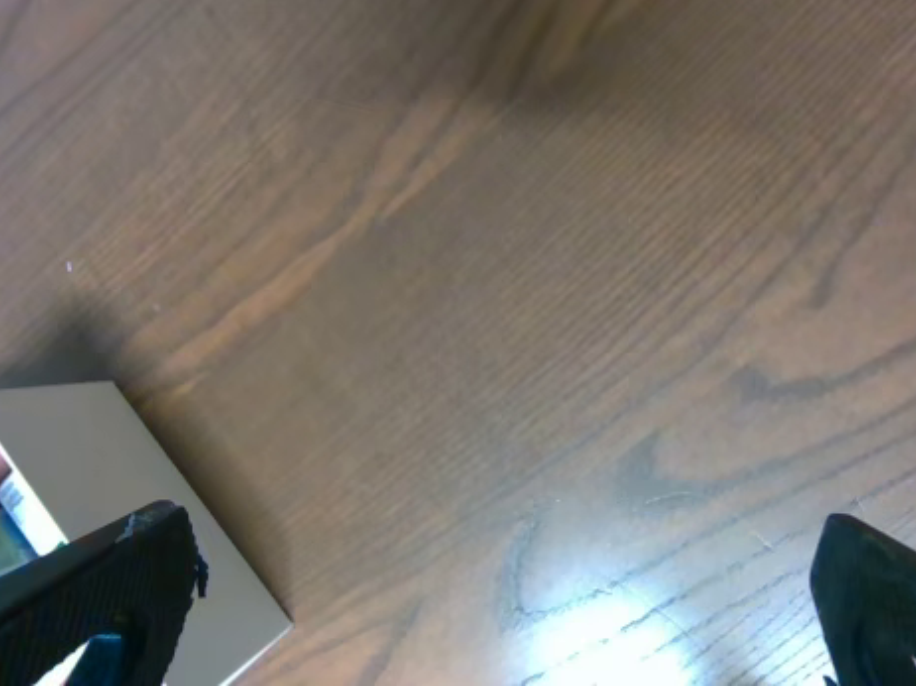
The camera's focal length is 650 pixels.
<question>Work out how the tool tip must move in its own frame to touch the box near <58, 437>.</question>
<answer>9.1 in left; 4.7 in down; 8.1 in forward</answer>
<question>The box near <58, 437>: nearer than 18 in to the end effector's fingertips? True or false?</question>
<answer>true</answer>
